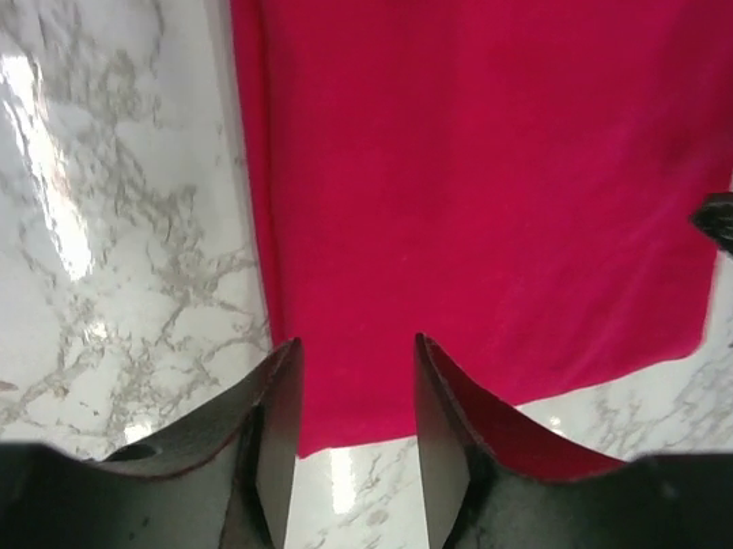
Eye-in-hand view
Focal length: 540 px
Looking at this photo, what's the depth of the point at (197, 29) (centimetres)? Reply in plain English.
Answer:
The z-distance from the camera to the point at (197, 29) is 15.1 centimetres.
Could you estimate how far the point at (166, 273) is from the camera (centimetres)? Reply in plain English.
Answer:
Looking through the camera, the point at (166, 273) is about 18.2 centimetres away.
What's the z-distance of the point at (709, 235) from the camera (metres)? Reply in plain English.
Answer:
In this image, the depth of the point at (709, 235) is roughly 0.194 metres.
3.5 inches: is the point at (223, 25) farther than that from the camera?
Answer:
yes
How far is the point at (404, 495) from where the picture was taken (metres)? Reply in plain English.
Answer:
The camera is separated from the point at (404, 495) by 0.288 metres.
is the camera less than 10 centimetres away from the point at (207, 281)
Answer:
no
